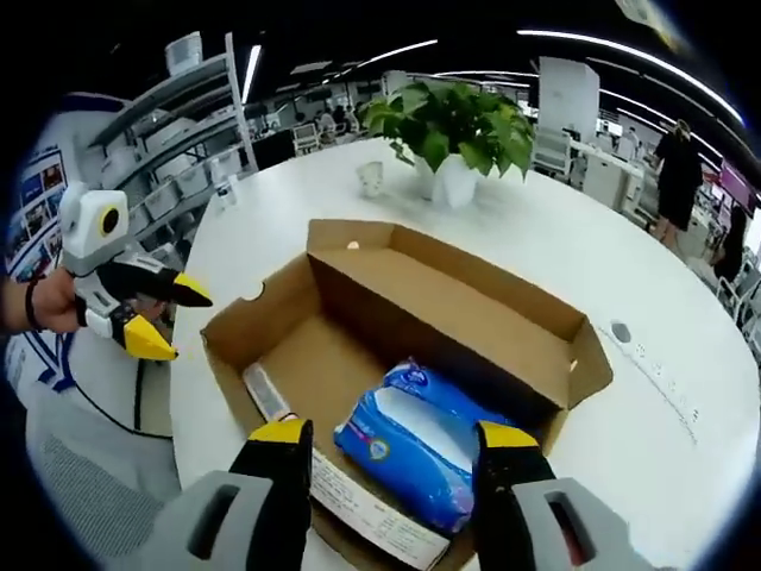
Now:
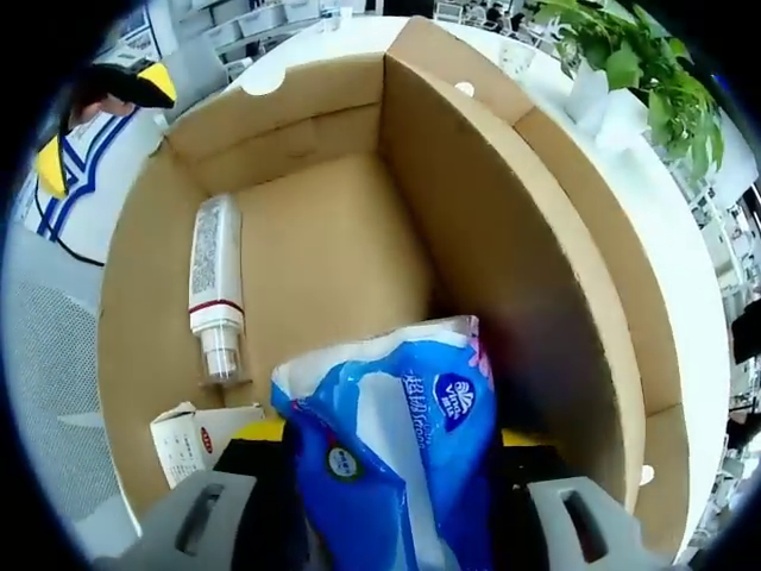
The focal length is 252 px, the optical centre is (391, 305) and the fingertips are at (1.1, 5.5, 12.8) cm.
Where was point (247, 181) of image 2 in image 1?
[259, 352]
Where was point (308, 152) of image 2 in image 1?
[289, 324]
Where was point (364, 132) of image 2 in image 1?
[313, 302]
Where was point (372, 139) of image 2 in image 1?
[319, 304]
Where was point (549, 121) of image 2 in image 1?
[406, 230]
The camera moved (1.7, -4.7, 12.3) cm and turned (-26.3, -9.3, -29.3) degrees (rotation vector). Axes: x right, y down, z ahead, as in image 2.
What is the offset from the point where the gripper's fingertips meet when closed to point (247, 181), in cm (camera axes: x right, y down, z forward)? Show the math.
Same point in image 1: (259, 352)
Lens distortion: too large to triangulate
Depth ≈ 15.3 cm
Right of the camera ≈ -11.1 cm
Down from the camera ≈ -9.6 cm
From the fingertips = (right, down, depth) - fingertips = (-11.1, -9.6, 15.3) - (1.1, 5.5, 12.8) = (-12.2, -15.1, 2.5) cm
Between the fingers? no
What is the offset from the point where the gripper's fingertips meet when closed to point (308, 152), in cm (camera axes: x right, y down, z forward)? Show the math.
Same point in image 1: (289, 324)
Lens distortion: too large to triangulate
Depth ≈ 15.3 cm
Right of the camera ≈ -6.1 cm
Down from the camera ≈ -11.3 cm
From the fingertips = (right, down, depth) - fingertips = (-6.1, -11.3, 15.3) - (1.1, 5.5, 12.8) = (-7.2, -16.8, 2.5) cm
Between the fingers? no
